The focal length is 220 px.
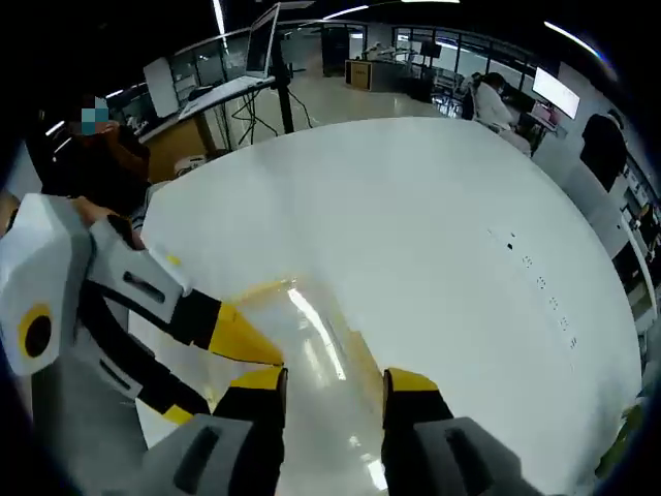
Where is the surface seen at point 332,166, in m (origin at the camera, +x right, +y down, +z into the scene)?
(0.000, -0.176, 0.364)

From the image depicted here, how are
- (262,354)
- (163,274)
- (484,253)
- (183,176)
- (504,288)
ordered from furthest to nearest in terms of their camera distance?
(183,176) > (484,253) > (504,288) > (262,354) > (163,274)

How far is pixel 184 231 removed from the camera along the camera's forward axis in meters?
0.289

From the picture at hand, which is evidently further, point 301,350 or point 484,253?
point 484,253

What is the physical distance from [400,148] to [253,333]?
1.527 ft

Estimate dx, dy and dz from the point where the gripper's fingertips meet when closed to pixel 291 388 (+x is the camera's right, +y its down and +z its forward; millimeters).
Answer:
(-49, 59, 48)

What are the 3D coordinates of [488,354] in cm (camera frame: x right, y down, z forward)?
(17.2, 10.0, 18.0)

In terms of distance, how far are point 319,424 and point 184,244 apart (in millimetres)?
299

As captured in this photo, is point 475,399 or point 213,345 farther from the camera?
point 475,399

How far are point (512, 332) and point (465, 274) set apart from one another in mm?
102

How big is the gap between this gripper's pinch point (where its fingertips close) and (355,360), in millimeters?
72

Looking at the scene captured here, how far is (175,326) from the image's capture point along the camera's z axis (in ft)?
0.268

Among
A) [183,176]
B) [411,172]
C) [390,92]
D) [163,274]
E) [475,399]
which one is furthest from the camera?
[390,92]

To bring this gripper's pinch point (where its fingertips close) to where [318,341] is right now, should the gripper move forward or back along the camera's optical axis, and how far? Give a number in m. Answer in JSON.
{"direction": "forward", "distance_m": 0.074}

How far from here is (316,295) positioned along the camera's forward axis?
9.01 inches

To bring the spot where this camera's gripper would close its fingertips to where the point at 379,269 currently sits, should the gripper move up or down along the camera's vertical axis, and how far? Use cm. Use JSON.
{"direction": "up", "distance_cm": 5.0}

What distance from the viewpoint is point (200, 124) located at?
1.245 metres

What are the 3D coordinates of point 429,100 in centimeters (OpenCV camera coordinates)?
(189.9, -321.5, 303.4)

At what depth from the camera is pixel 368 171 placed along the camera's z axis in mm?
355

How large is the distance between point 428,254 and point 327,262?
0.412ft

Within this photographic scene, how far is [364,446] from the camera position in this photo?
5.61 inches

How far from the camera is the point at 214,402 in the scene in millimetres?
162

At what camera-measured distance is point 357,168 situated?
35.9 centimetres

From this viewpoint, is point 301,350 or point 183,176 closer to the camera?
point 301,350

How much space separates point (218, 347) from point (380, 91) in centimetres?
482.0

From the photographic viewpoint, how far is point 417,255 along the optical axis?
0.831 feet

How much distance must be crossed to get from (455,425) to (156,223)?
0.472 m
